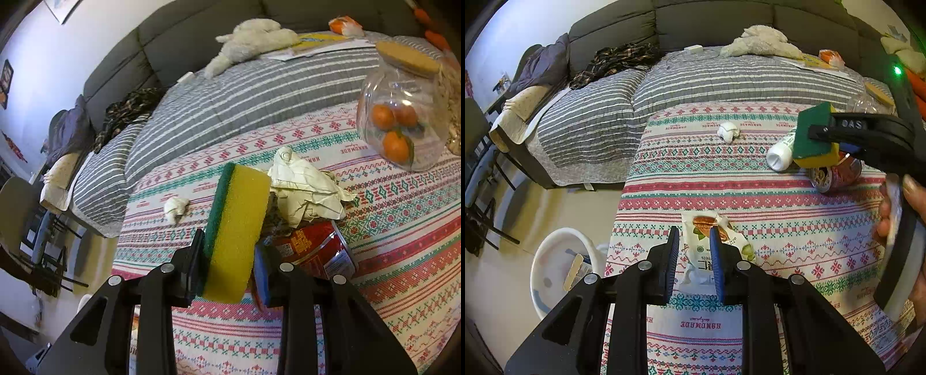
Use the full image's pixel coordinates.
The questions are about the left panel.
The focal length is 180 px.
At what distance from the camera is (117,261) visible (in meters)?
0.264

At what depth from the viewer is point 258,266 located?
0.277 ft

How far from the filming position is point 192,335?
0.143 metres

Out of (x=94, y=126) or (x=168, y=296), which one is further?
(x=94, y=126)

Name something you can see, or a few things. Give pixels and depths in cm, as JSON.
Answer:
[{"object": "red can", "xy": [317, 251], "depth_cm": 11.6}, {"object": "small paper wad", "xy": [176, 206], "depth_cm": 23.9}, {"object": "yellow-and-green sponge", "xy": [235, 228], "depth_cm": 9.8}, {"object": "crumpled paper", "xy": [305, 191], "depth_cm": 11.9}]

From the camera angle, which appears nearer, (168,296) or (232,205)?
(168,296)

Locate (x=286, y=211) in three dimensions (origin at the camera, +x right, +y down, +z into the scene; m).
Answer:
(0.048, 0.016, 0.138)

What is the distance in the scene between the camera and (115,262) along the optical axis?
27.0 cm

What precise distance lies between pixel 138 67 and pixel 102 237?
1038mm

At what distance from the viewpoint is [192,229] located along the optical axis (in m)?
0.227

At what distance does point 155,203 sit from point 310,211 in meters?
0.255

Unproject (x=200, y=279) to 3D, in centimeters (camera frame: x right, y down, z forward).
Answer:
(-1.5, 5.0, 9.2)

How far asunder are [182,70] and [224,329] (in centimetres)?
83.3

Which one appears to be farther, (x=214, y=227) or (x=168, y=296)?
(x=214, y=227)

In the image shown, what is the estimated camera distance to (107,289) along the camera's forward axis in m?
0.054

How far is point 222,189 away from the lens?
10.0cm

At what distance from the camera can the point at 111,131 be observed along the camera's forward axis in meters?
0.577
